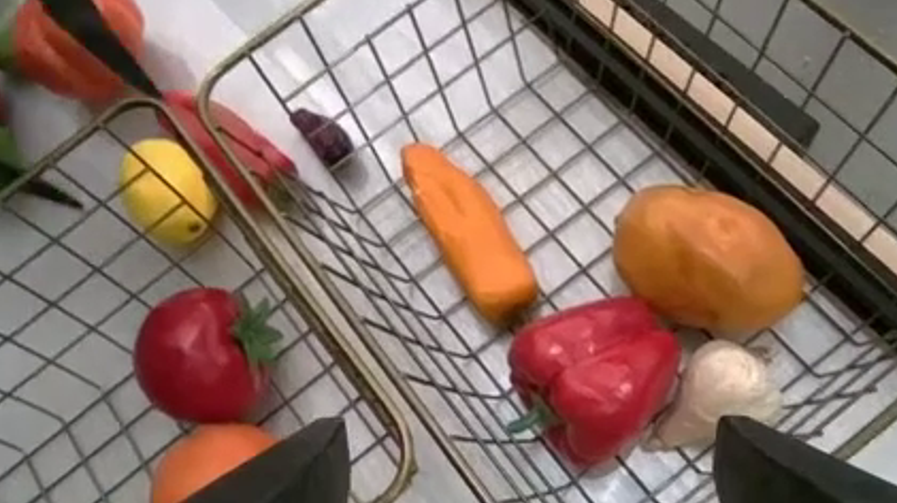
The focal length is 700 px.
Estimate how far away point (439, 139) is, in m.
0.427
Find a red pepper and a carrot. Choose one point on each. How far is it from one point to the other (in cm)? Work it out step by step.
Red pepper: pixel (595, 352), depth ≈ 30.9 cm
Carrot: pixel (457, 209), depth ≈ 36.8 cm
Gap in the image plane ≈ 9.6 cm
Depth gap = 36.8 - 30.9 = 5.9 cm
Distance = √(gap in the image plane² + depth gap²) = √(9.6² + 5.9²) = 11.3 cm
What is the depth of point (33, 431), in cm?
40.7
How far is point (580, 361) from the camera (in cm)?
30.8
